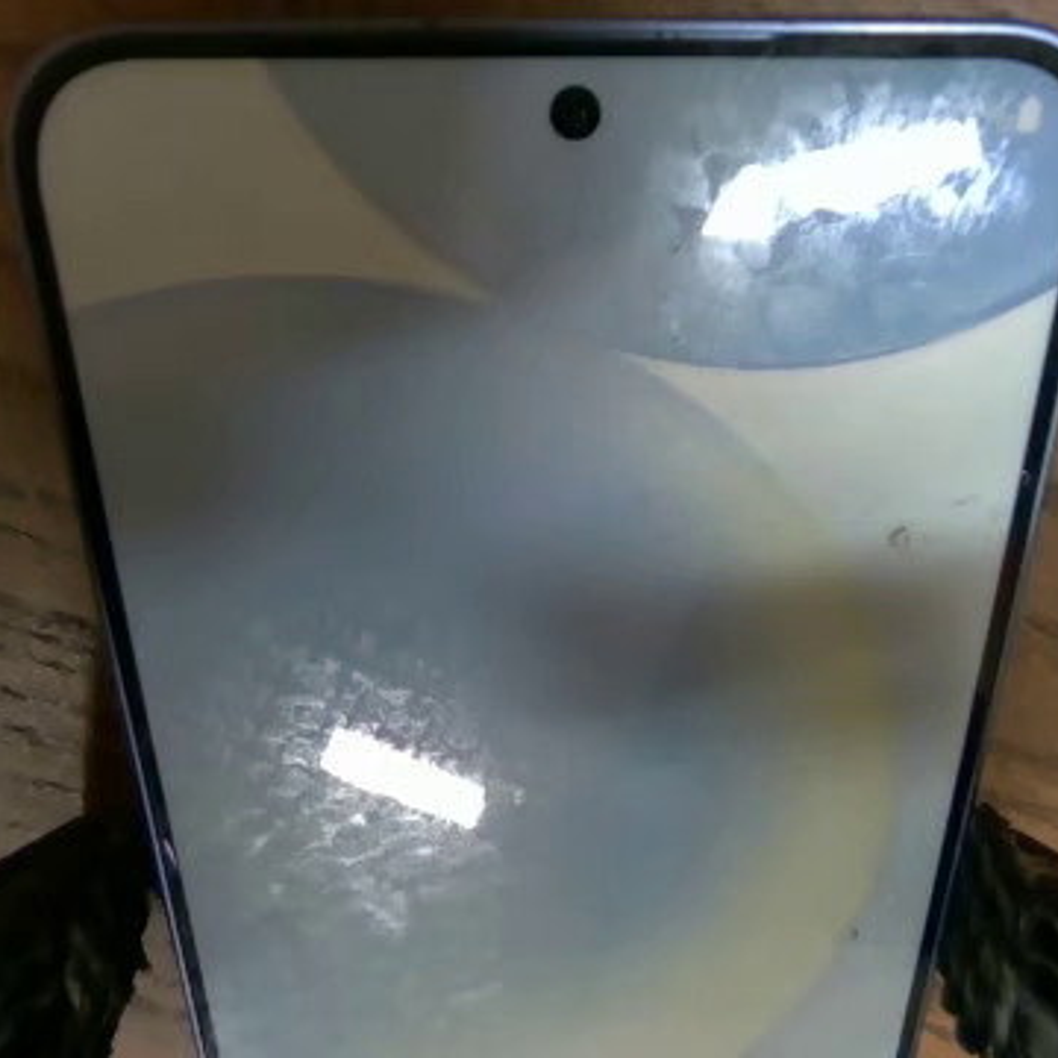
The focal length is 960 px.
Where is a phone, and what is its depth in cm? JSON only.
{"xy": [565, 312], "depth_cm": 6.9}
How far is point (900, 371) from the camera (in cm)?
7.2
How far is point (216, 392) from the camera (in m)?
0.071
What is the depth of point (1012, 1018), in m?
0.086
